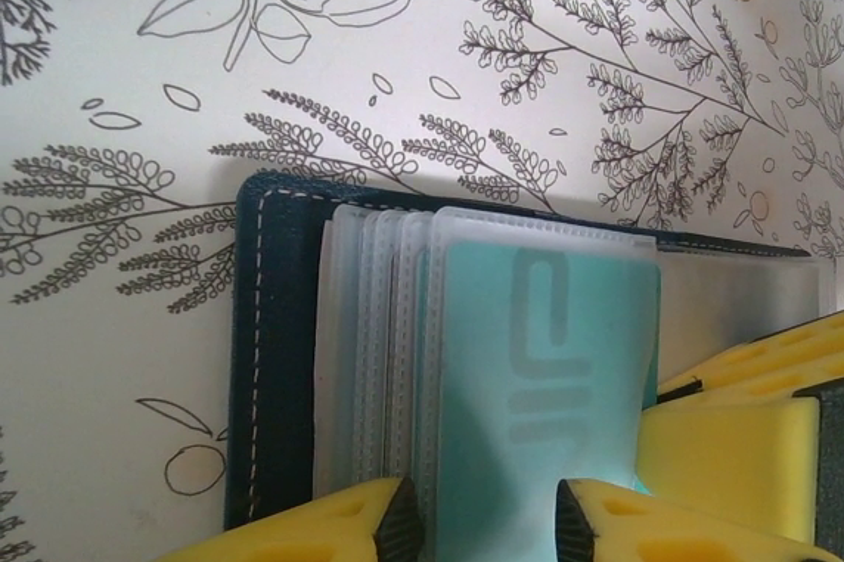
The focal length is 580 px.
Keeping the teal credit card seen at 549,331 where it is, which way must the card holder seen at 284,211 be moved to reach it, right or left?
right
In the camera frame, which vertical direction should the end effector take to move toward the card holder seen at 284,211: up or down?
up
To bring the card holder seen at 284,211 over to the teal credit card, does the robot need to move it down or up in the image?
down
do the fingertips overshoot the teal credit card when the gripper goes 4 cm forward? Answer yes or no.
yes
